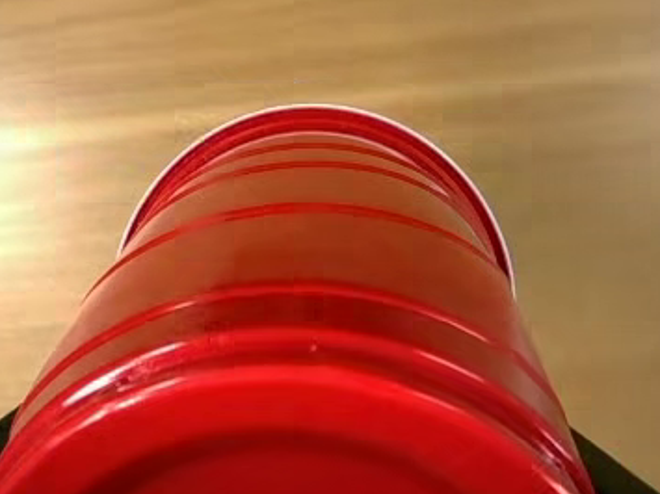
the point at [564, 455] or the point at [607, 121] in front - The point at [564, 455].
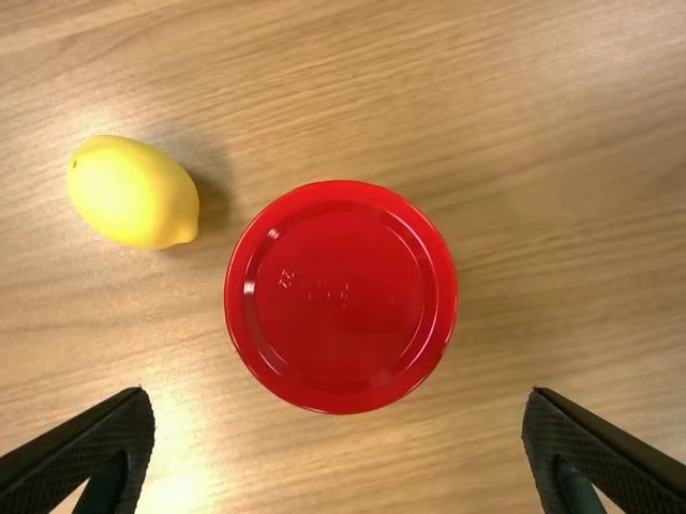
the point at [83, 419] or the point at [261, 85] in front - The point at [83, 419].
